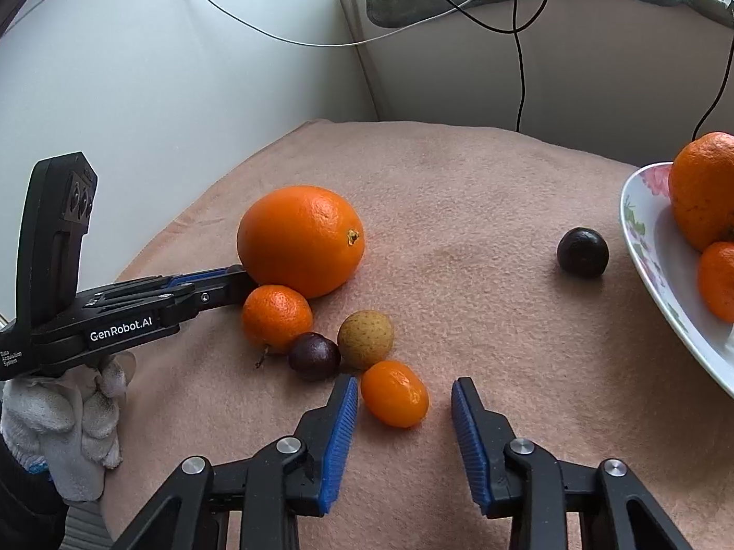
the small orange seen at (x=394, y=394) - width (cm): 2.8
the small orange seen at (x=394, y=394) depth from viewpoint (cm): 11.5
